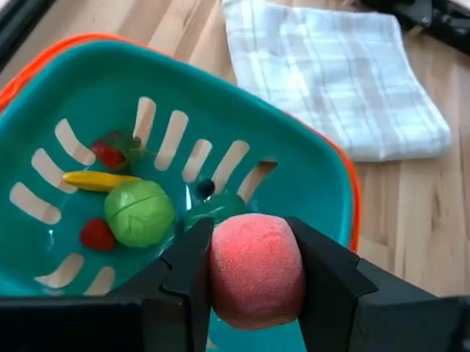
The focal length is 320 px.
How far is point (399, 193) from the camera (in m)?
0.348
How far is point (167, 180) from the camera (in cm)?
27.5
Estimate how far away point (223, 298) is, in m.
0.081
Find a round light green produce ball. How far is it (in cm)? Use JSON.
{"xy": [139, 210], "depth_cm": 21.9}
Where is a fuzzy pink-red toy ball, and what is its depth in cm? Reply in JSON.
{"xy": [257, 267], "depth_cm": 8.1}
